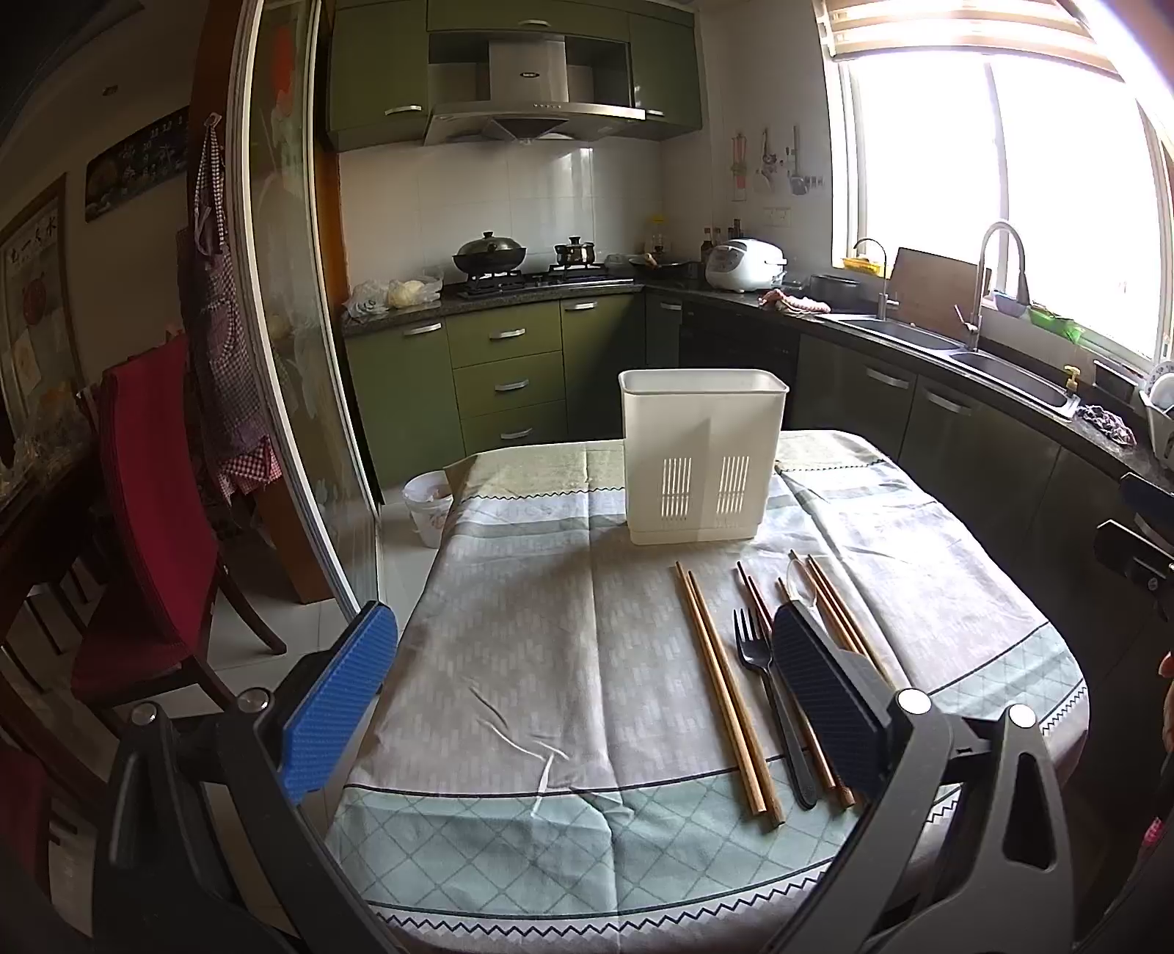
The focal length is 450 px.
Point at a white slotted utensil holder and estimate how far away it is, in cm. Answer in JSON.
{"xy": [701, 459], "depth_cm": 38.3}
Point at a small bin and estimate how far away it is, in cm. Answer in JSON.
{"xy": [430, 507], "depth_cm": 150.8}
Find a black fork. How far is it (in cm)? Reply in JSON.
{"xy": [786, 735], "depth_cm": 24.4}
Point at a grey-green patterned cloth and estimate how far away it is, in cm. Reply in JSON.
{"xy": [558, 661], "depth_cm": 31.8}
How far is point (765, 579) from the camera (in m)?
0.382
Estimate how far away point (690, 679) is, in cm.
29.8
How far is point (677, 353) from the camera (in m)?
1.742
